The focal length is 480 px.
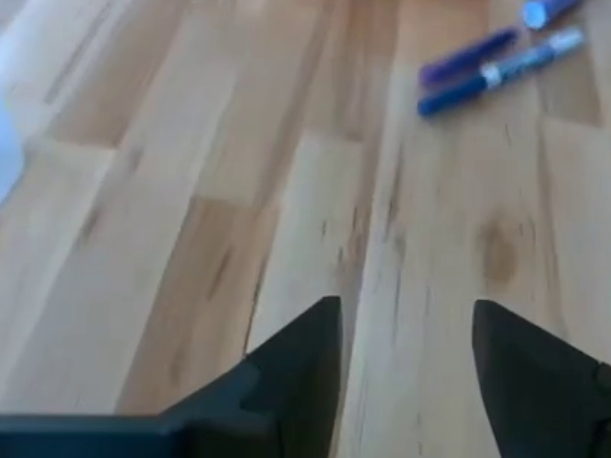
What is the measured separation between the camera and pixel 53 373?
20.4cm

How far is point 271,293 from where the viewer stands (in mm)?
219

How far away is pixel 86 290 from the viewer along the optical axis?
0.726 feet

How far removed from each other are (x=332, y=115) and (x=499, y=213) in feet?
0.349

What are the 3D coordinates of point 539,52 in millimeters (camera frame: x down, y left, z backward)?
(-112, -148, -287)

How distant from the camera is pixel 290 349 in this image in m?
0.078

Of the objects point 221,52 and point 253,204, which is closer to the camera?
point 253,204

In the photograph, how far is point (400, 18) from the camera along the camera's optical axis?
31.4 cm

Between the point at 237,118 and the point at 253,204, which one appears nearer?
the point at 253,204

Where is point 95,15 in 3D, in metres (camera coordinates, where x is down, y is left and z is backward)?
(-0.129, 0.125, -0.310)

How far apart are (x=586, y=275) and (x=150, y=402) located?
0.205 meters

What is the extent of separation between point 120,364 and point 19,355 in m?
0.040

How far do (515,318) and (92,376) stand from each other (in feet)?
0.571

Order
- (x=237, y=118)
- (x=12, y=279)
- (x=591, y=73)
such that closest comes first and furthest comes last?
1. (x=12, y=279)
2. (x=237, y=118)
3. (x=591, y=73)

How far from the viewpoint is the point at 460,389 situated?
19.5 centimetres

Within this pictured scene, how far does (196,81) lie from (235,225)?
0.098 metres

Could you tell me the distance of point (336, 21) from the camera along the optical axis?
0.311 meters

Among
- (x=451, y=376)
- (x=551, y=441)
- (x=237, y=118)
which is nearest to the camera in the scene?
(x=551, y=441)

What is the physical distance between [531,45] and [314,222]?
0.652 feet

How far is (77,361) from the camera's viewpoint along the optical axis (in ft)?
0.675

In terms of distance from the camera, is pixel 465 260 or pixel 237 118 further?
pixel 237 118

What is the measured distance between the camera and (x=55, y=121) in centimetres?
26.9

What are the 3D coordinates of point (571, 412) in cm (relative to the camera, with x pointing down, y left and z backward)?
(2.5, -3.7, -6.1)
